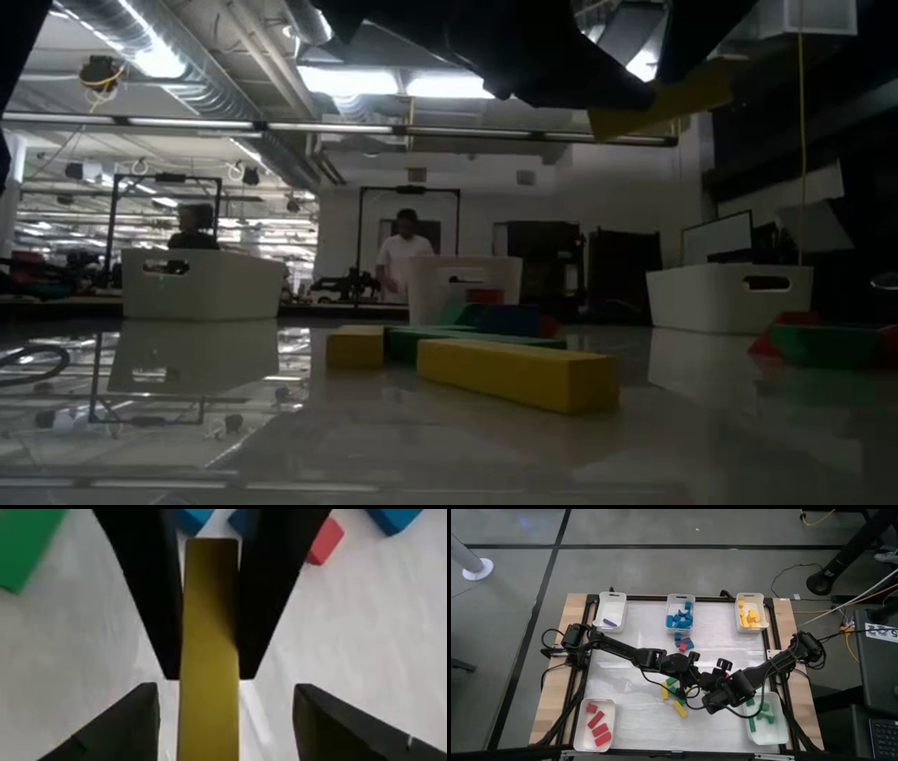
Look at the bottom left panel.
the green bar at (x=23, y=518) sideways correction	left by 10.2 centimetres
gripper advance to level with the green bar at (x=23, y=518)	15.1 centimetres
